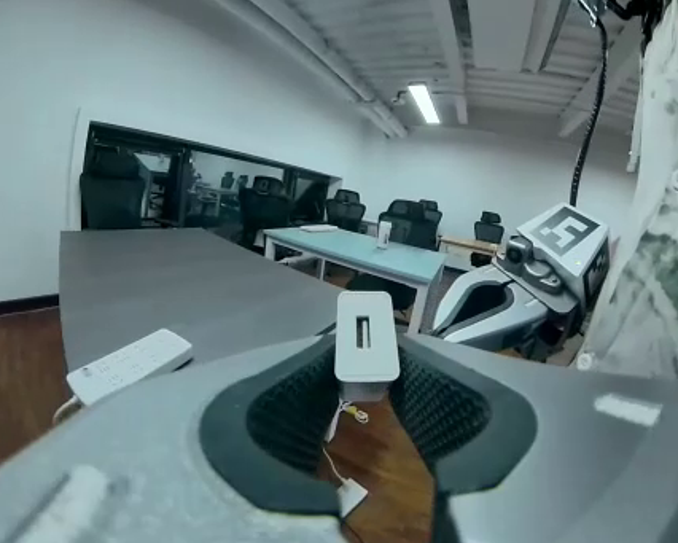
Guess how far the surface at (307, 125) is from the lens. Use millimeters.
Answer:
About 2659 mm.
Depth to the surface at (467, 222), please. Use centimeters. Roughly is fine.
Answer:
Its depth is about 346 cm.
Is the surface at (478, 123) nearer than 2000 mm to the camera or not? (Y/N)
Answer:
N
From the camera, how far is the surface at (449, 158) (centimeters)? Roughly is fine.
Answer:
Roughly 338 cm from the viewpoint.
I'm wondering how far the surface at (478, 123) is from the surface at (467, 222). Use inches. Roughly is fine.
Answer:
About 65 in, straight-line.
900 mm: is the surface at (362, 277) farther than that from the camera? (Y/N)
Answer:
Y
